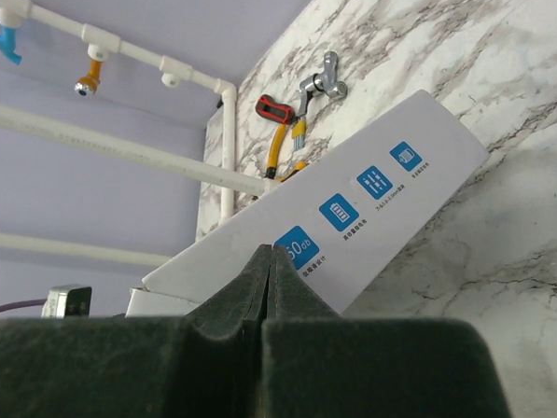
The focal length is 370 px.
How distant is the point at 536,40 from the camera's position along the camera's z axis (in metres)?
0.29

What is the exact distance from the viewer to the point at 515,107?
0.30 metres

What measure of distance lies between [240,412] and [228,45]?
2.610ft

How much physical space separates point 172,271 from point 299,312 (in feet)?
0.26

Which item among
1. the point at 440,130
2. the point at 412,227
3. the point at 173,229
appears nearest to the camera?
the point at 412,227

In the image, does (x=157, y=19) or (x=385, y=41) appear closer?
(x=385, y=41)

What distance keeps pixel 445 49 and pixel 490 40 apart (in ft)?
0.16

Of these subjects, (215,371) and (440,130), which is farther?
(440,130)

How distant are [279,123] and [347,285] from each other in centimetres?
51.0

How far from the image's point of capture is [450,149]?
0.677 feet

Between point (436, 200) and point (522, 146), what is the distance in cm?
15.7

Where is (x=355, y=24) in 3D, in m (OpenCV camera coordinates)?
(0.109, -0.263, 0.514)

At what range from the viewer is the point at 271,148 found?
61.9cm

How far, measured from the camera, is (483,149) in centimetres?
21.2

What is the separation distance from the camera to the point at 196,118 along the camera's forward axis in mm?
1009

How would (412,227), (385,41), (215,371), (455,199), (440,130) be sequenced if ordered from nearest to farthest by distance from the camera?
(215,371), (412,227), (440,130), (455,199), (385,41)

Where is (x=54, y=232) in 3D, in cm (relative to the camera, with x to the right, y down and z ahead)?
(-48.4, 5.1, 79.8)

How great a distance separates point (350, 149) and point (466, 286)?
19.1 cm

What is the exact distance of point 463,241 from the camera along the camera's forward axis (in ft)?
1.03

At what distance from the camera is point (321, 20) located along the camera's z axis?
595mm

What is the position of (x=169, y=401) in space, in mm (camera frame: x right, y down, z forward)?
(-10, 17, 32)

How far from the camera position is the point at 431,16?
1.290 ft

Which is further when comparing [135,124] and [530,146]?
[135,124]
